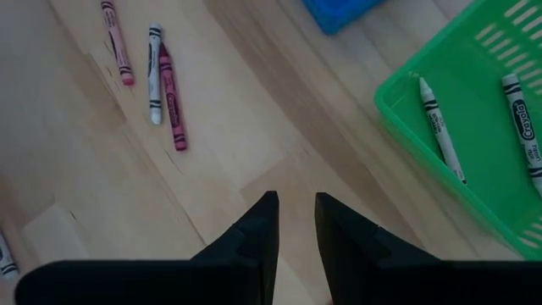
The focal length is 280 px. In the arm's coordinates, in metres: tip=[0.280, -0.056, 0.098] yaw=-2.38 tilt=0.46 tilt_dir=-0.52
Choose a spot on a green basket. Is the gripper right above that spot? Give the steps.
Green basket: at (486, 47)
Going straight down, the gripper lands at: (306, 189)
Error right in the image ≈ 0.130 m
Error up in the image ≈ 0.103 m
Image right, in the arm's axes = (cos(yaw), sin(yaw)) = (cos(-2.38), sin(-2.38)) = (-0.724, -0.690)
Image up, in the arm's axes = (-sin(yaw), cos(yaw)) = (0.690, -0.724)
Move = error right × image right + error up × image up = 0.130 × (-0.724, -0.690) + 0.103 × (0.690, -0.724) = (-0.023, -0.164) m
Goal = tip + move = (0.280, -0.056) + (-0.023, -0.164) = (0.257, -0.220) m
Distance to move = √((-0.023)² + (-0.164)²) = 0.166 m
Lined up (within 0.02 m)? 0.166 ≥ 0.02, so no
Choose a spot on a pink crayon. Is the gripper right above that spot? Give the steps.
Pink crayon: at (166, 68)
Going straight down, the gripper lands at: (306, 189)
Error right in the image ≈ -0.114 m
Error up in the image ≈ 0.099 m
Image right, in the arm's axes = (cos(yaw), sin(yaw)) = (cos(-2.38), sin(-2.38)) = (-0.724, -0.690)
Image up, in the arm's axes = (-sin(yaw), cos(yaw)) = (0.690, -0.724)
Move = error right × image right + error up × image up = -0.114 × (-0.724, -0.690) + 0.099 × (0.690, -0.724) = (0.151, 0.007) m
Goal = tip + move = (0.280, -0.056) + (0.151, 0.007) = (0.431, -0.049) m
Distance to move = √(0.151² + 0.007²) = 0.151 m
Lined up (within 0.02 m)? 0.151 ≥ 0.02, so no
